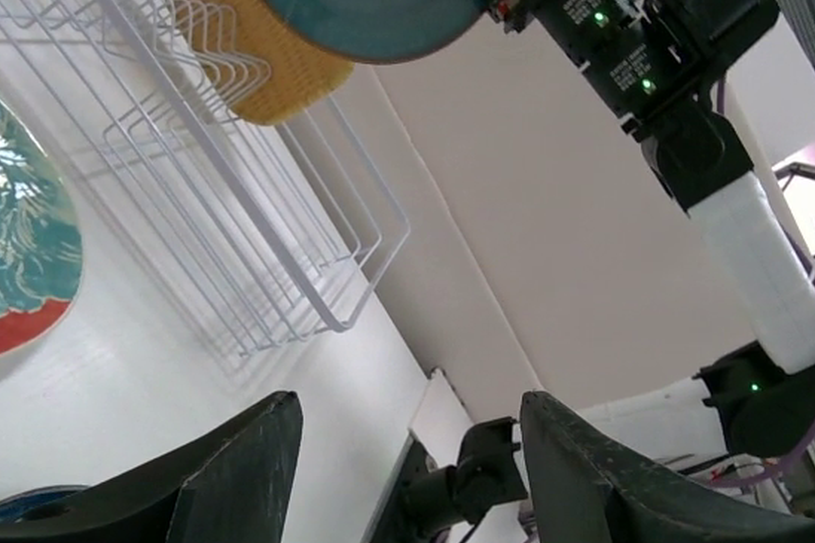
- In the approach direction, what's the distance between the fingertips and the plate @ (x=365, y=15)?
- I'd say 35.6 centimetres.
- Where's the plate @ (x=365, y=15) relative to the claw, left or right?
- I'd say left.
